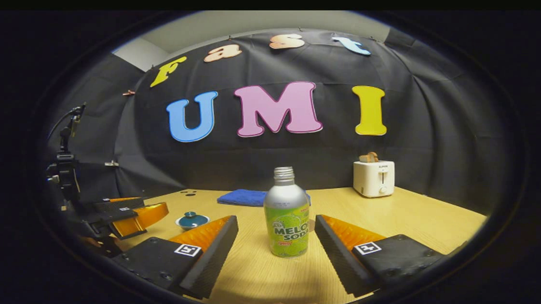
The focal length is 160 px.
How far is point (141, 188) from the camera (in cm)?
73.0
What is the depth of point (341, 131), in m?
0.65
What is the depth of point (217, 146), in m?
0.76
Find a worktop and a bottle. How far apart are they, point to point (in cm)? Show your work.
Worktop: pixel (399, 216), depth ≈ 30.5 cm
Bottle: pixel (287, 216), depth ≈ 20.0 cm
Gap in the image plane ≈ 33.3 cm
Depth gap = 30.5 − 20.0 = 10.5 cm
Total distance = √(gap in the image plane² + depth gap²) = √(33.3² + 10.5²) = 34.9 cm
